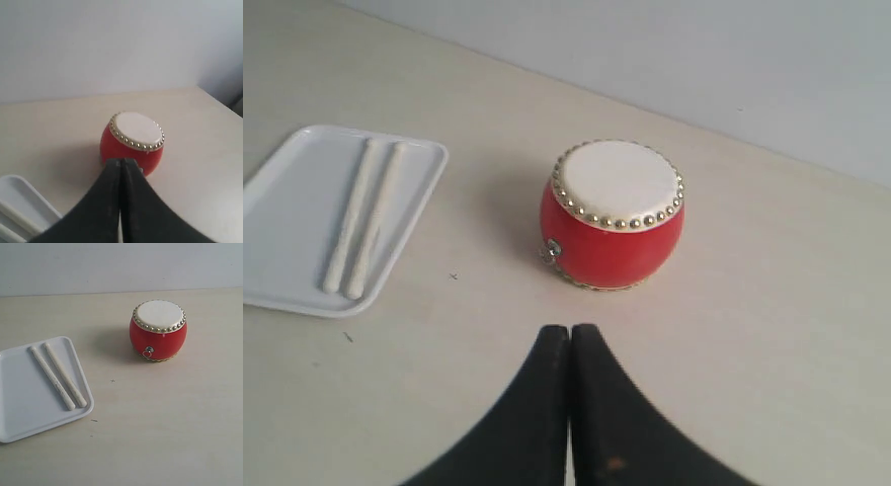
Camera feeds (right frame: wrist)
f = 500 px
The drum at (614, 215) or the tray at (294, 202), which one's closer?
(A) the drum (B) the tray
A

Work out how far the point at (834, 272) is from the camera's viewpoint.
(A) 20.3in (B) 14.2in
A

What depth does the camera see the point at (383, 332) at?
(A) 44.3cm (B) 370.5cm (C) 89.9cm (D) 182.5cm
A

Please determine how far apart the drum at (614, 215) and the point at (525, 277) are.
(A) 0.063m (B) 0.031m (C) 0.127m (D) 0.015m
C

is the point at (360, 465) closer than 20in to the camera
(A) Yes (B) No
A

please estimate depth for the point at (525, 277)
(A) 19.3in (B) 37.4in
A

